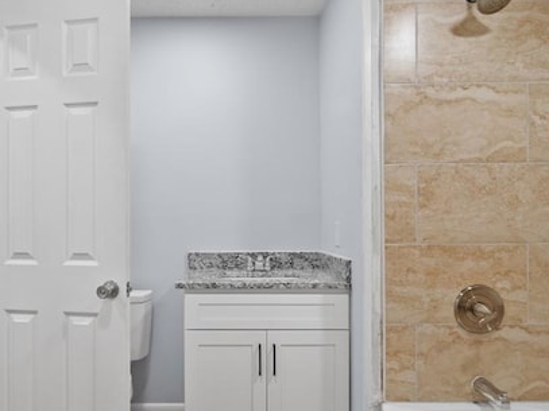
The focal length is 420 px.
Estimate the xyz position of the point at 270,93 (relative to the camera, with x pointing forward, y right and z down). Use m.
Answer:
(2.57, -0.03, -0.68)

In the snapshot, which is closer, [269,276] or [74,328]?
[74,328]

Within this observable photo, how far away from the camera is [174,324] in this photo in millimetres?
2434

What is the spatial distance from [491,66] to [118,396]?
192 centimetres

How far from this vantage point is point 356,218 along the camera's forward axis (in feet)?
5.96

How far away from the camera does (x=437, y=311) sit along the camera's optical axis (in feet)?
5.51

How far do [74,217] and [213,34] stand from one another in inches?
60.7

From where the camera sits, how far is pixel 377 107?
5.52ft

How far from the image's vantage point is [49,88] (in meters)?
1.54

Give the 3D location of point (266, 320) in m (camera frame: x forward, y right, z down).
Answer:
(1.90, -0.04, 0.53)

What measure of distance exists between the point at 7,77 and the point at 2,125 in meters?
0.19

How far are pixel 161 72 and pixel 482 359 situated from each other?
7.23ft

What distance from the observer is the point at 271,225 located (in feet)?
8.36

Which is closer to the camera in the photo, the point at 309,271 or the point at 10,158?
the point at 10,158

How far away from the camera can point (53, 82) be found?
1538 mm

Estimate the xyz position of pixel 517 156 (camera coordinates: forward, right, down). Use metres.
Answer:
(1.73, 0.92, -0.18)

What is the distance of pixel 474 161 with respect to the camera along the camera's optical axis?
1.71 meters

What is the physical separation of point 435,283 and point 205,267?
1.30 meters

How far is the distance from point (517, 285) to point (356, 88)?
3.27 ft

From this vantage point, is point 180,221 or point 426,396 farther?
point 180,221

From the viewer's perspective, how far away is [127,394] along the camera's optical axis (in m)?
1.52
